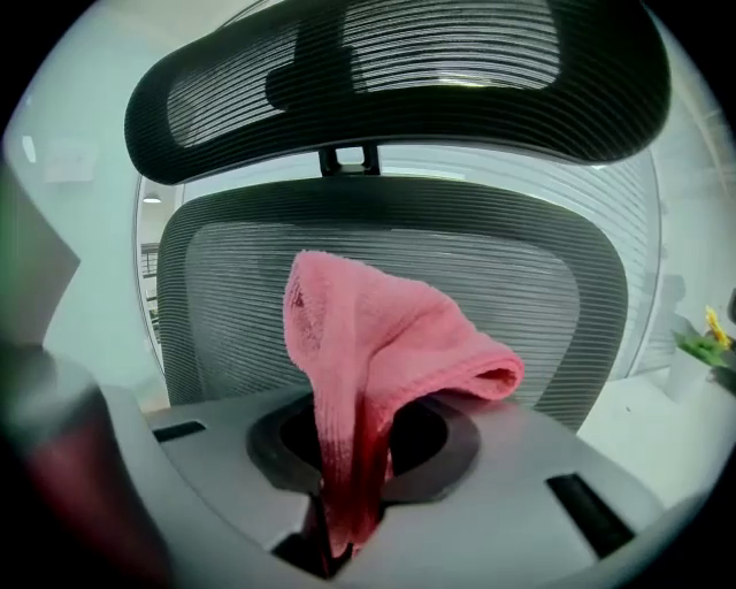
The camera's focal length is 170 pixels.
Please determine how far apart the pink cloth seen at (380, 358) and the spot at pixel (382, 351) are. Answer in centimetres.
0.3 centimetres

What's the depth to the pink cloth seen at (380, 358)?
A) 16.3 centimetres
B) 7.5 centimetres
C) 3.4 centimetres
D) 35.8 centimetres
B

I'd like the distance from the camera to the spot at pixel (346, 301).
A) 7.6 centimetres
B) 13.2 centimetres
A

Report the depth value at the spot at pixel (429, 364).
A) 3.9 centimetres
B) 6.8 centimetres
B

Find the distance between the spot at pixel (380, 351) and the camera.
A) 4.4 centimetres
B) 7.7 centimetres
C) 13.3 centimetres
B

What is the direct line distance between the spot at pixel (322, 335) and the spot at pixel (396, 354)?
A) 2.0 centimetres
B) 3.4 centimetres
B

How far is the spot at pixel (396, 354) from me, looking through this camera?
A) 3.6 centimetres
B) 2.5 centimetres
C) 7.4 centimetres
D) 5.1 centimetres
C

